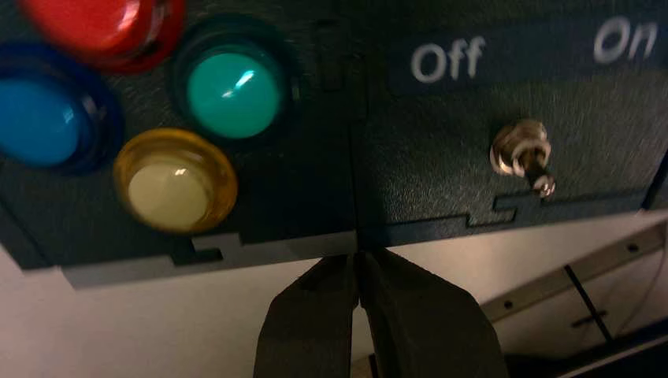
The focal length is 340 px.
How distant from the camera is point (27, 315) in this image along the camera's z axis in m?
0.247

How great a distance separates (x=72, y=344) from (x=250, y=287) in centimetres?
15.8

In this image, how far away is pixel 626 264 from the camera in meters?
0.354

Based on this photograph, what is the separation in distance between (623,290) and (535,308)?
9.6 centimetres

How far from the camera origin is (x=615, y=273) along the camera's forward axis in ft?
1.179

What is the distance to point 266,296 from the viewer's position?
10.03 inches

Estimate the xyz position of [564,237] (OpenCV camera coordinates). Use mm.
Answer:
(167, 35, 243)

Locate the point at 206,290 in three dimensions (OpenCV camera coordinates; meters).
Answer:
(-0.092, 0.073, 0.247)

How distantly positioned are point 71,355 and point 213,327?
12.2 centimetres

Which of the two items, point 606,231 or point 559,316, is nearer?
point 606,231

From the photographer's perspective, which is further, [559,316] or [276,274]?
[559,316]

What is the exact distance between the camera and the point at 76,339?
26.5 centimetres

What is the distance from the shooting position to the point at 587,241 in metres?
0.246

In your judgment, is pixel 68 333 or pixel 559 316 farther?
pixel 559 316

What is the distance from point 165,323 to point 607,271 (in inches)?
17.01

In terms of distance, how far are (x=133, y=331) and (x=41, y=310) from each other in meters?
0.063

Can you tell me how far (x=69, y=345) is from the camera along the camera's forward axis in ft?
0.881

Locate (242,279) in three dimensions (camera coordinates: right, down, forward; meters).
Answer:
(-0.065, 0.065, 0.244)

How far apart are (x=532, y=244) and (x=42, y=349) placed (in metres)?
0.387

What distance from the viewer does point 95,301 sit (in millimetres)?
245

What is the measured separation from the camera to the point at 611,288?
37.0 cm
